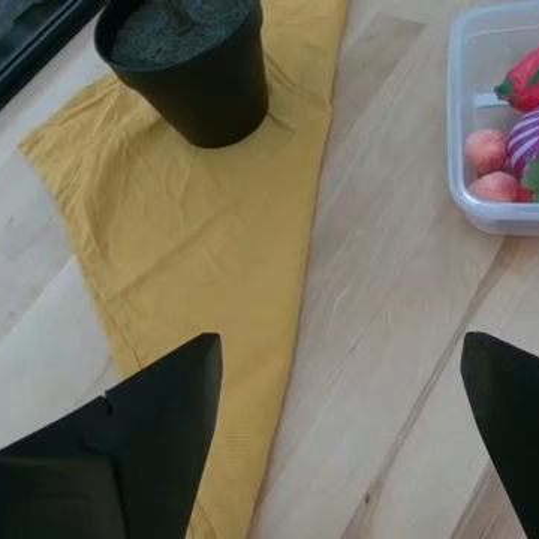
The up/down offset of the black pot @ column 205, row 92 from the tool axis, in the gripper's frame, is 0.060 m up.
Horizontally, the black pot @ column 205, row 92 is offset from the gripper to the left.
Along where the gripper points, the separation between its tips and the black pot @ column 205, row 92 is 0.258 m.
